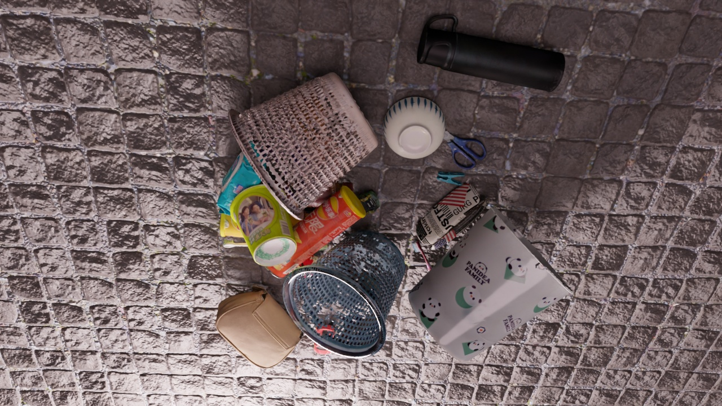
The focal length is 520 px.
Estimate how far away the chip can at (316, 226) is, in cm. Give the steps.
Opposite edges: (269, 270), (357, 197)
True size across the view ≈ 22.2 cm
Apparent size = √((357 − 269)² + (270 − 197)²) = 114 px
Depth = focal length × true size ÷ apparent size = 520 × 22.2 ÷ 114 = 101.3 cm
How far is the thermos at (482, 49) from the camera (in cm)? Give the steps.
Opposite edges: (420, 34), (564, 74)
True size across the view ≈ 25.4 cm
Apparent size = √((564 − 420)² + (74 − 34)²) = 149 px
Depth = focal length × true size ÷ apparent size = 520 × 25.4 ÷ 149 = 88.6 cm
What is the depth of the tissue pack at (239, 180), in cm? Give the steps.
Opposite edges: (217, 204), (253, 168)
True size across the view ≈ 9.8 cm
Apparent size = √((253 − 217)² + (204 − 168)²) = 51 px
Depth = focal length × true size ÷ apparent size = 520 × 9.8 ÷ 51 = 99.9 cm
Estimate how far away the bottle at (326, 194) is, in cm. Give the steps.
Opposite edges: (305, 207), (353, 184)
True size across the view ≈ 10.6 cm
Apparent size = √((353 − 305)² + (207 − 184)²) = 53 px
Depth = focal length × true size ÷ apparent size = 520 × 10.6 ÷ 53 = 104.0 cm
